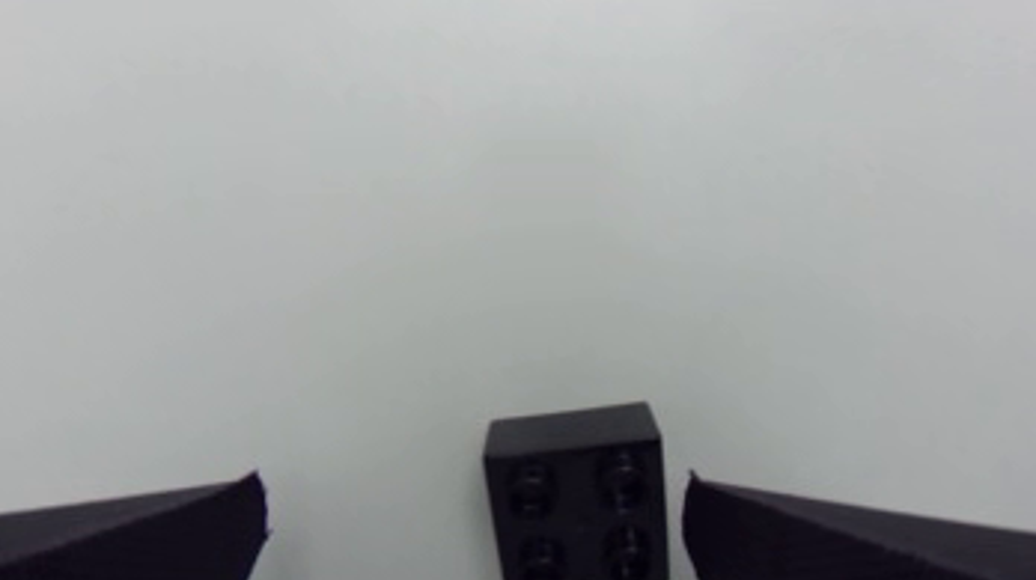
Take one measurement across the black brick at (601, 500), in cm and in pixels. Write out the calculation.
Physical span ≈ 3.1 cm
Edge pixels: (492, 514), (663, 493)
Span in the image = √((663 - 492)² + (514 - 493)²) = 172 px
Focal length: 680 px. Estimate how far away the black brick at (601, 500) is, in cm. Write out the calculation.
Distance from the camera = focal length · physical span / span in the image = 680 · 3.1 / 172 = 12.3 cm
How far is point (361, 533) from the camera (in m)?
0.143
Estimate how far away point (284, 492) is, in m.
0.143
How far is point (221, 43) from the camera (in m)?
0.124
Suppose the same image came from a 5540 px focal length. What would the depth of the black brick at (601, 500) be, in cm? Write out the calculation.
Distance from the camera = focal length · physical span / span in the image = 5540 · 3.1 / 172 = 99.8 cm
